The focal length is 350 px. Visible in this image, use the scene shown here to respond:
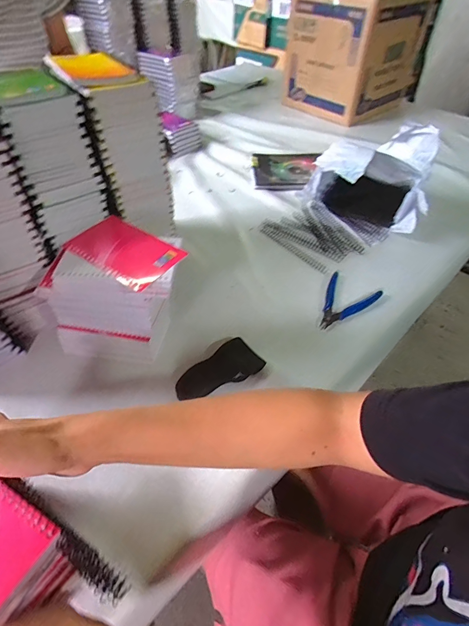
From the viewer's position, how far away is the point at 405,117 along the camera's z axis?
3.580 feet

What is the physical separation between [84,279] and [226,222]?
37.6 centimetres

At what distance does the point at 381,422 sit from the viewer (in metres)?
0.255

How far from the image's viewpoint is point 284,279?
0.591 metres

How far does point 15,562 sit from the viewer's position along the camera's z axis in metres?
0.218

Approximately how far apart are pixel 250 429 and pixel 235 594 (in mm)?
299

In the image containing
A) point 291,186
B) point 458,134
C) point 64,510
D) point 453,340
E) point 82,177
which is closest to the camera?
point 64,510

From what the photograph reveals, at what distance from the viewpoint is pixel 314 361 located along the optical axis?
0.496 m

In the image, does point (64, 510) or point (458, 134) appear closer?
point (64, 510)

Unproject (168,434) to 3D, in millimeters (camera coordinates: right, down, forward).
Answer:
(-50, 93, 269)

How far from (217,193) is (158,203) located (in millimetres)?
274

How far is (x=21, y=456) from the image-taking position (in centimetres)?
22.4

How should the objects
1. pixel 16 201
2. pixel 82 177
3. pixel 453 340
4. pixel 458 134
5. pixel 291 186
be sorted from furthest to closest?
1. pixel 453 340
2. pixel 458 134
3. pixel 291 186
4. pixel 82 177
5. pixel 16 201

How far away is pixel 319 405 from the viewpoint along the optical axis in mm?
289

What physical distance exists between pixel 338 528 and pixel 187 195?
68.9 centimetres

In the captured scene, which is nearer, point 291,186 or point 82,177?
point 82,177

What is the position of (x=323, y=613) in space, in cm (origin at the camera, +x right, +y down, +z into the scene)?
(9.9, 33.5, 39.1)

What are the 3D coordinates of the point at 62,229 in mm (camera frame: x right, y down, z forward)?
(-230, -112, 469)

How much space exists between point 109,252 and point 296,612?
461 mm

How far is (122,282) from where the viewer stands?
37.7 centimetres

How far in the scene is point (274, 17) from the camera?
1724 mm

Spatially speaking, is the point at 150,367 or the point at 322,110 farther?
the point at 322,110

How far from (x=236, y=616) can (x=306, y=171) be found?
81.3 centimetres
